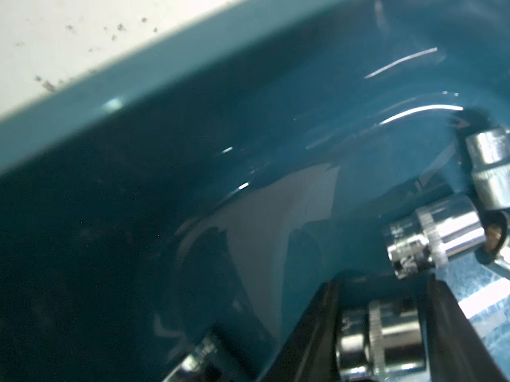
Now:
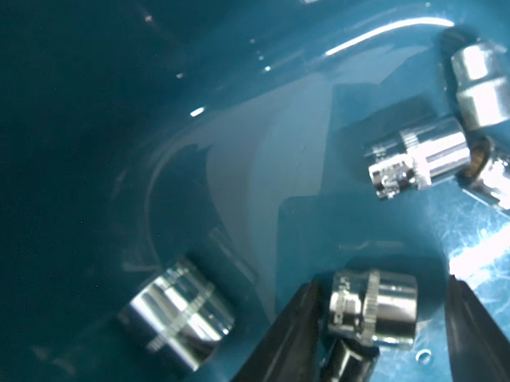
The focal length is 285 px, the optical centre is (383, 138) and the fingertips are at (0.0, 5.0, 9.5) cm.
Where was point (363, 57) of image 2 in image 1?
[382, 138]
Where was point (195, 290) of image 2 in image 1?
[219, 370]
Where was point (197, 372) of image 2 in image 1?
out of view
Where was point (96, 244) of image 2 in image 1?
[131, 319]
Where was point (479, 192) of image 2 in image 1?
[499, 268]
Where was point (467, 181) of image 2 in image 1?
[486, 256]
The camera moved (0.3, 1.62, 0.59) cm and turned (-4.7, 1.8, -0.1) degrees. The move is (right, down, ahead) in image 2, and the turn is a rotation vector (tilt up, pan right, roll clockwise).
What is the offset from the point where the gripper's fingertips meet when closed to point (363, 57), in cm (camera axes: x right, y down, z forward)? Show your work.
In image 1: (382, 138)
Lens distortion: small, but non-square pixels can throw off triangulation
Depth ~ 9.1 cm
Right of the camera ~ -0.6 cm
Down from the camera ~ -2.4 cm
Offset = (right, down, depth) - fingertips = (-0.6, -2.4, 9.1) - (0.0, 5.0, 9.5) = (-0.6, -7.4, -0.4) cm
Between the fingers? no
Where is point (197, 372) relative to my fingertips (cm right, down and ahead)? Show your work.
In image 1: out of view, so can't triangulate
Depth ~ 9.2 cm
Right of the camera ~ -6.0 cm
Down from the camera ~ 7.1 cm
Offset = (right, down, depth) - fingertips = (-6.0, 7.1, 9.2) - (0.0, 5.0, 9.5) = (-6.0, 2.1, -0.3) cm
Between the fingers? no
